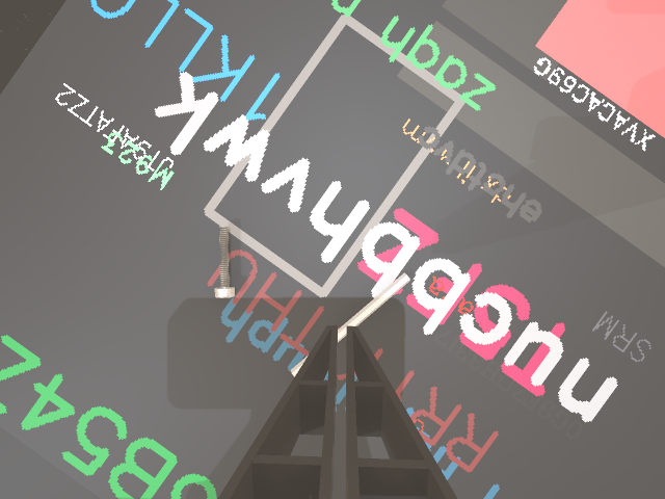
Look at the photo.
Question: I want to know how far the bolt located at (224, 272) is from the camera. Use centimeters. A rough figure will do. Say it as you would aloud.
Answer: fifteen centimetres

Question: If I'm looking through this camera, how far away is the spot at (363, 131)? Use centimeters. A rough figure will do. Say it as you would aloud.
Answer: fifteen centimetres

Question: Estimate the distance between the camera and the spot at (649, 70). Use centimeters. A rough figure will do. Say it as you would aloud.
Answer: fifteen centimetres

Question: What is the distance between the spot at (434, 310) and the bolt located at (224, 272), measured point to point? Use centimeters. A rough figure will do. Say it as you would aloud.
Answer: eight centimetres

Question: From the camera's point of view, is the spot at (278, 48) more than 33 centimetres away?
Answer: no

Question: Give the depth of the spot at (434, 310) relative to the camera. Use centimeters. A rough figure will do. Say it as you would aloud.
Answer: fifteen centimetres

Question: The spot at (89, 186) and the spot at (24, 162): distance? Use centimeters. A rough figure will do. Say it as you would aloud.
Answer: three centimetres

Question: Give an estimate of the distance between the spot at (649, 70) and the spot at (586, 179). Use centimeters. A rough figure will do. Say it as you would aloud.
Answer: five centimetres

